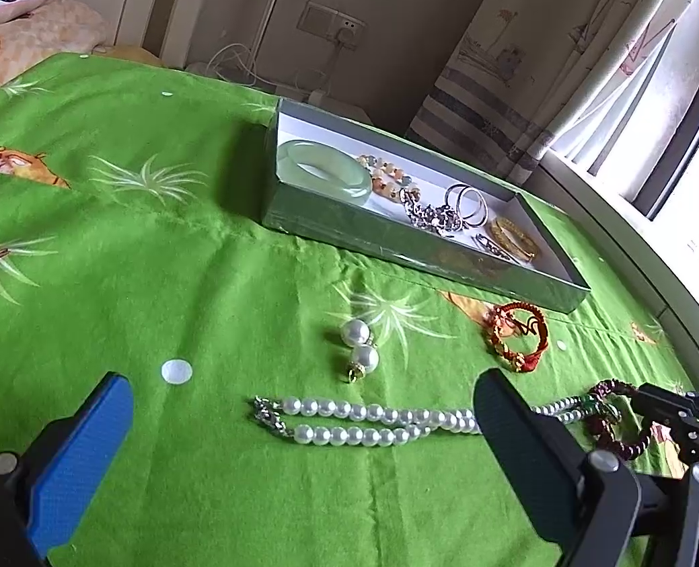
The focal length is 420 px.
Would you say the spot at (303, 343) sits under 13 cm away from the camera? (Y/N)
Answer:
N
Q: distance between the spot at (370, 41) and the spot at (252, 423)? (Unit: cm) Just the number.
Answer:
112.7
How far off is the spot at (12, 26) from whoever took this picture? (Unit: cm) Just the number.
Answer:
48.6
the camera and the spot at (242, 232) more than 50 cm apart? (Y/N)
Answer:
N
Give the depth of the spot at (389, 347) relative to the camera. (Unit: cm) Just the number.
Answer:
21.3
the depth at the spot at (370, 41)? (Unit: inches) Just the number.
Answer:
39.7
